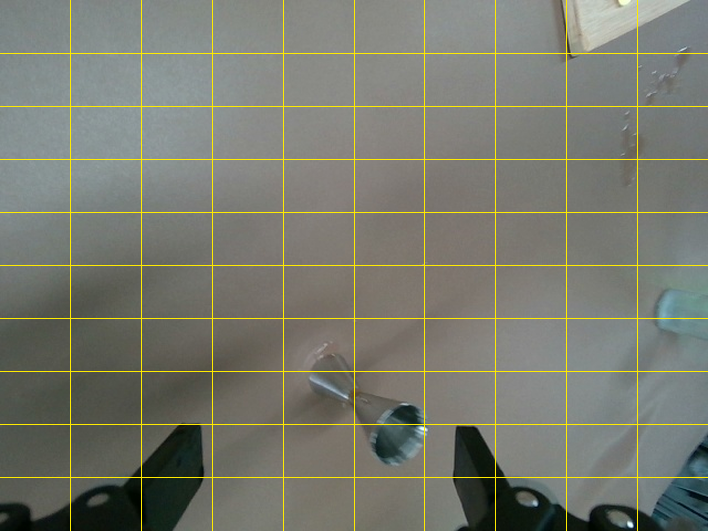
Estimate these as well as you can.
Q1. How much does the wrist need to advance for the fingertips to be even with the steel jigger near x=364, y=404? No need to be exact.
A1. 0.18 metres

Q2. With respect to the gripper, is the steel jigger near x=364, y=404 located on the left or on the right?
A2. Right

